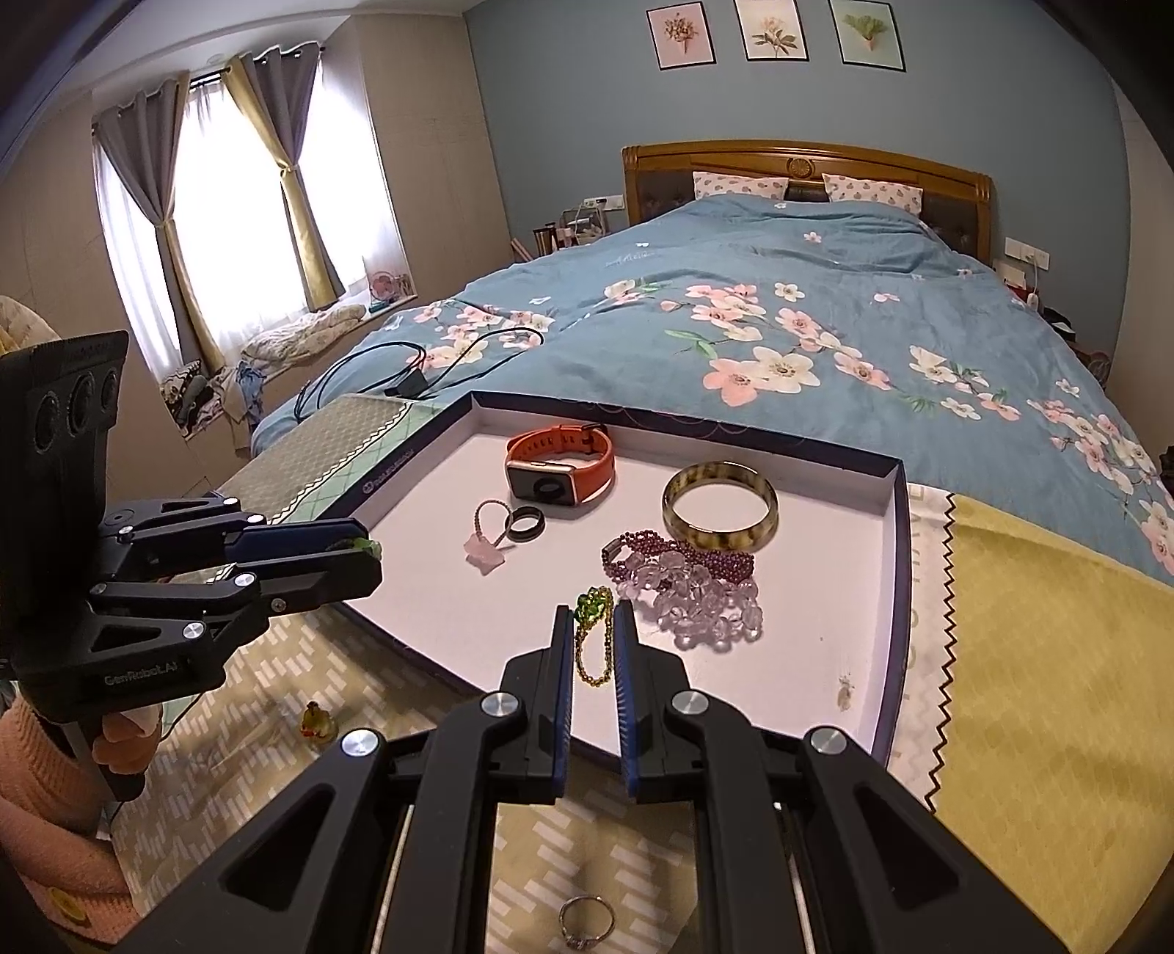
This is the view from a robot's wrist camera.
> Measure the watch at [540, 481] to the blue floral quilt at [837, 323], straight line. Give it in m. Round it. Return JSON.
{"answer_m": 0.67}
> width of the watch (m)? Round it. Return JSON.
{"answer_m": 0.06}
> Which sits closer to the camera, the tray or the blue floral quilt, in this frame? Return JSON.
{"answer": "tray"}
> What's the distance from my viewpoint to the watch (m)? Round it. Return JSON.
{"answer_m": 0.25}
